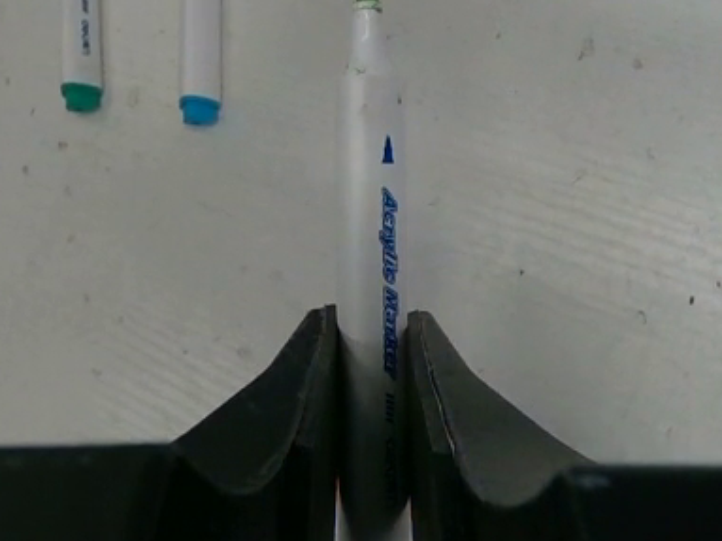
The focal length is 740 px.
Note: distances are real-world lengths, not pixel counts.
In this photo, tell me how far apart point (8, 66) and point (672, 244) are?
223mm

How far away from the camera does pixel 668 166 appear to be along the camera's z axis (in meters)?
0.203

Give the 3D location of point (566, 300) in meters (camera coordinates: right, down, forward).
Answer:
(0.057, 0.008, 0.207)

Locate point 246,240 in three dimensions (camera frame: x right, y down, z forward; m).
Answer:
(-0.035, -0.010, 0.229)

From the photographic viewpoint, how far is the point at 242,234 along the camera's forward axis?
0.754 feet

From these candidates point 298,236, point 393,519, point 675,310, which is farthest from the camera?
point 298,236

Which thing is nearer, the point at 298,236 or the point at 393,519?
the point at 393,519

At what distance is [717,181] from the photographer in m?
0.200

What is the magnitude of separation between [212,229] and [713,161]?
0.148 meters

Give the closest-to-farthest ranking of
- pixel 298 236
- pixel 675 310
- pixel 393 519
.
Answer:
1. pixel 393 519
2. pixel 675 310
3. pixel 298 236

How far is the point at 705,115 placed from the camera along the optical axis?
0.202 meters

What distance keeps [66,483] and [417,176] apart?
7.48 inches

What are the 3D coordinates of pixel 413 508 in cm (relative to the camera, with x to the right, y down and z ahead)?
(0.8, 3.7, 12.1)

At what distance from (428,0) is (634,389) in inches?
5.04

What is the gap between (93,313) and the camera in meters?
0.239

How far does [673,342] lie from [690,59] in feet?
0.261

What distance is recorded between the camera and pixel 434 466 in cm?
7.8

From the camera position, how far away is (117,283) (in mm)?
238

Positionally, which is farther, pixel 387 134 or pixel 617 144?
pixel 617 144

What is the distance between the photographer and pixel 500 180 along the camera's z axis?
0.700ft

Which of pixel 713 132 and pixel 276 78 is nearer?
pixel 713 132

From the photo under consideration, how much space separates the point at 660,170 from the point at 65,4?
0.635ft

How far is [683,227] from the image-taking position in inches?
7.92
